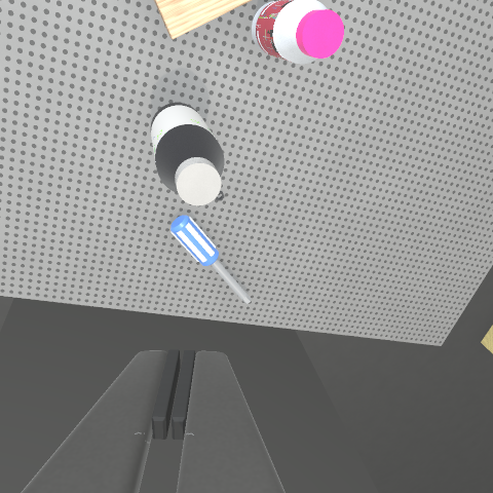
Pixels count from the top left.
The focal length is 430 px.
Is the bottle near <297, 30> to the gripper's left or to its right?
right
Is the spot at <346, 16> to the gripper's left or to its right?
right
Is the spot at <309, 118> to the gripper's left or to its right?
right
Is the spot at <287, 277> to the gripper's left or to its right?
right
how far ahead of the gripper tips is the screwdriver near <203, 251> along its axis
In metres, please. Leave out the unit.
0.350
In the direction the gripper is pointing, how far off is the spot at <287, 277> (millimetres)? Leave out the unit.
406
